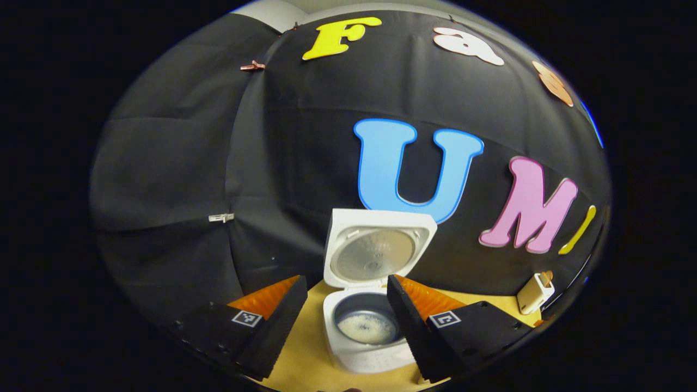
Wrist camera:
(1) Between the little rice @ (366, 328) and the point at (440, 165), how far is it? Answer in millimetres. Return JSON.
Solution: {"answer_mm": 533}
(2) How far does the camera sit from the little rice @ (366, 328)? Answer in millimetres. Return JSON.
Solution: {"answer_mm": 359}
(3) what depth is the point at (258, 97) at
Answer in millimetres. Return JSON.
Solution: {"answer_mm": 515}
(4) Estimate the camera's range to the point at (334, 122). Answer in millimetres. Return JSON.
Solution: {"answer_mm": 467}
